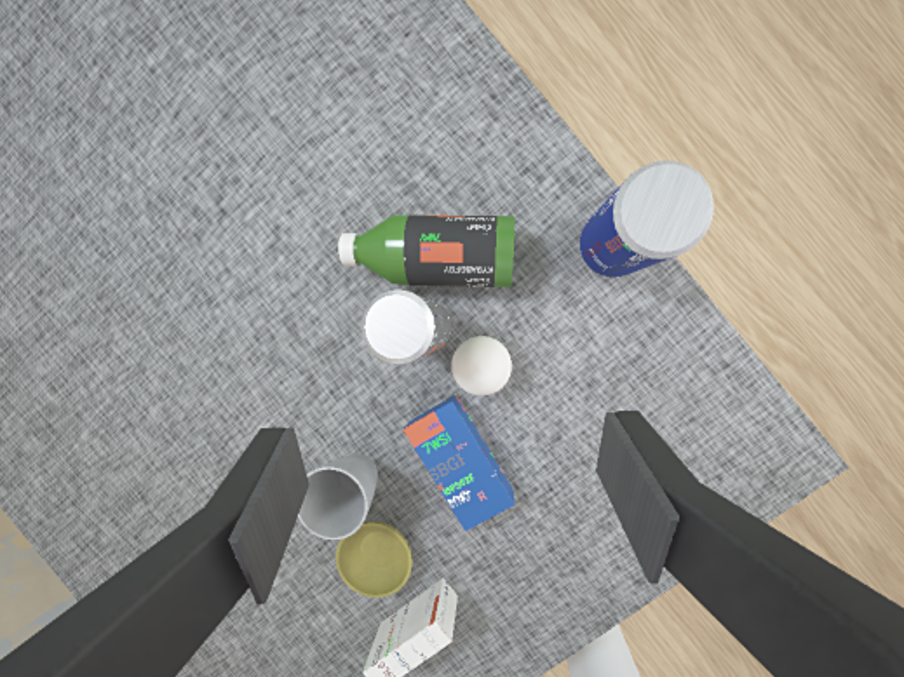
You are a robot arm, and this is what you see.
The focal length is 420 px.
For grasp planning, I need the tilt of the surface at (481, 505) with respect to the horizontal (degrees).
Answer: 0
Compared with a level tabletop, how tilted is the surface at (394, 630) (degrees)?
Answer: 90
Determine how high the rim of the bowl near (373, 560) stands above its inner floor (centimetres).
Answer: 2.1
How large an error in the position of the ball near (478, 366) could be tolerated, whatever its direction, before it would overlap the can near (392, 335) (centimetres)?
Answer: 1.4
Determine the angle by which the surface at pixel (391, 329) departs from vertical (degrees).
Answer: 90
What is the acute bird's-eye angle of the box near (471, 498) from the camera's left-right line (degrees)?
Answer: 59
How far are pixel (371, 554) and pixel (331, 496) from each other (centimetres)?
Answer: 8.4
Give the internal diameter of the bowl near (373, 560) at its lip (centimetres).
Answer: 7.4
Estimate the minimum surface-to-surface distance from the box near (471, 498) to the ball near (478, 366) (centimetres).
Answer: 1.4
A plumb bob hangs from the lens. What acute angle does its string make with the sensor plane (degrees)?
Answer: 84
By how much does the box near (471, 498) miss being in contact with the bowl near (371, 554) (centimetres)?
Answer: 6.4
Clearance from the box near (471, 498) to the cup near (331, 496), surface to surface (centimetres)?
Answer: 5.1
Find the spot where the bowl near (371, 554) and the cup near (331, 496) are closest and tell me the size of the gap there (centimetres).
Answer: 1.9
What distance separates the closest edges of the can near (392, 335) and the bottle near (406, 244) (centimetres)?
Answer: 1.2
